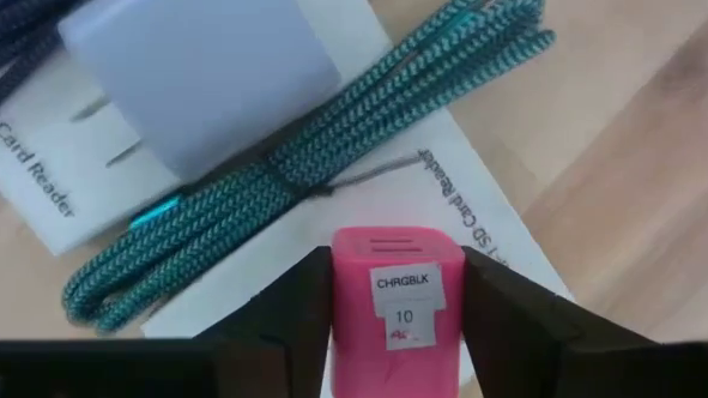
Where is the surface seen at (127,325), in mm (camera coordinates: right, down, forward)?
(-79, 44, 137)

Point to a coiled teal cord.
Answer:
[320, 156]

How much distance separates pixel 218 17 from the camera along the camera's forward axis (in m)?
0.08

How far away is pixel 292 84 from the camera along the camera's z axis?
86 mm

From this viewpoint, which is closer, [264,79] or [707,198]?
[264,79]

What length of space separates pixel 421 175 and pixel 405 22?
0.05m

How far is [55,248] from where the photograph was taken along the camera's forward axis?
0.383ft

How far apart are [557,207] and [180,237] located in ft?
0.42

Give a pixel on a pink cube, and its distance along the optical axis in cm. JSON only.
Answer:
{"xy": [397, 317], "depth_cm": 9.1}

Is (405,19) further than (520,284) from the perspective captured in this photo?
Yes

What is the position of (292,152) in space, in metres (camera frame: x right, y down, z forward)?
(-0.017, -0.013, 0.111)

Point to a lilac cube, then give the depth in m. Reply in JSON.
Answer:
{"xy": [200, 66], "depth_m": 0.083}

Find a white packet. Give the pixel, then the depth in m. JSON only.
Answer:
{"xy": [488, 216], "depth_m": 0.121}

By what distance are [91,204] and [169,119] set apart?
0.163ft

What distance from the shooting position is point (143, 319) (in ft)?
0.45

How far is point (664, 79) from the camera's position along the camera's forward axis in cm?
13.2

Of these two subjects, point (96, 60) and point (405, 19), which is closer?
point (96, 60)

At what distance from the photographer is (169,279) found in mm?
118

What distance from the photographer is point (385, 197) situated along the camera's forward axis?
11.7cm

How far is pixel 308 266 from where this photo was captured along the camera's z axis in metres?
0.09

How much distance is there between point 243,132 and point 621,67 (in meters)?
0.13
